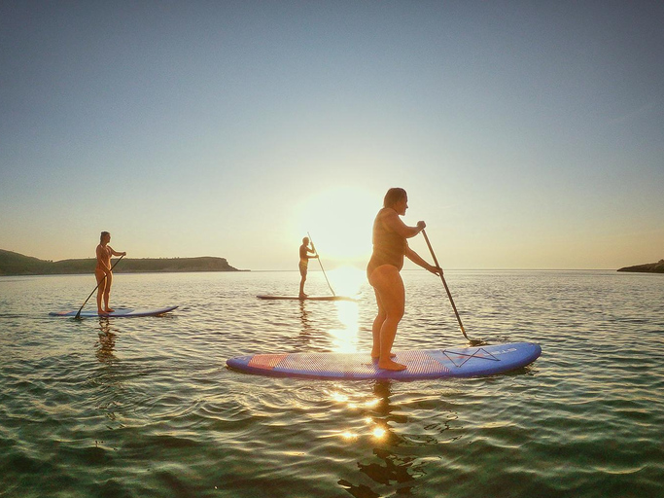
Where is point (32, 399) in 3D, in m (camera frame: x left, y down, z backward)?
(4.39, 2.21, -5.74)

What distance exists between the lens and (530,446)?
13.7 feet

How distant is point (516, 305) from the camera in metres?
21.2

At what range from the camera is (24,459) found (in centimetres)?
392

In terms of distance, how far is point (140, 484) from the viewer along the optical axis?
3421 mm

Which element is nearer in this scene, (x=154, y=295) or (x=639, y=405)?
(x=639, y=405)

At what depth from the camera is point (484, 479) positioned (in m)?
3.55

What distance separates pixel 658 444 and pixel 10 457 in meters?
6.76

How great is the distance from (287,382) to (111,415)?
2.57m

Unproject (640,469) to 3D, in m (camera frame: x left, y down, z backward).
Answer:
(-2.89, 2.07, -3.72)

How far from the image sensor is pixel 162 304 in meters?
22.7

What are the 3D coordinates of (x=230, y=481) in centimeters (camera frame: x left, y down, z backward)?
(89, 206, -347)

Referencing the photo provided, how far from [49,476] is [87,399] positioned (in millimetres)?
2339

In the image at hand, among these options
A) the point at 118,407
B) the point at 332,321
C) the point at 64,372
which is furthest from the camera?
the point at 332,321

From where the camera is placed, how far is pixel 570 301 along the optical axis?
79.7 feet

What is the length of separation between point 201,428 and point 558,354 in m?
7.73

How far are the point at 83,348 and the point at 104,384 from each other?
3.82 m

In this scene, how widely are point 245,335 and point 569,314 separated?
44.5 ft

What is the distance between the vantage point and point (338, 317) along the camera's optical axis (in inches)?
643

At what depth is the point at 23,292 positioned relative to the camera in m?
35.2

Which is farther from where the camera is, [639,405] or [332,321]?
[332,321]

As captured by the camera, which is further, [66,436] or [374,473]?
[66,436]

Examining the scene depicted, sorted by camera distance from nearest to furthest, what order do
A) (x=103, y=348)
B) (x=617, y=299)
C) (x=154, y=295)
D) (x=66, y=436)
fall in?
(x=66, y=436) → (x=103, y=348) → (x=617, y=299) → (x=154, y=295)
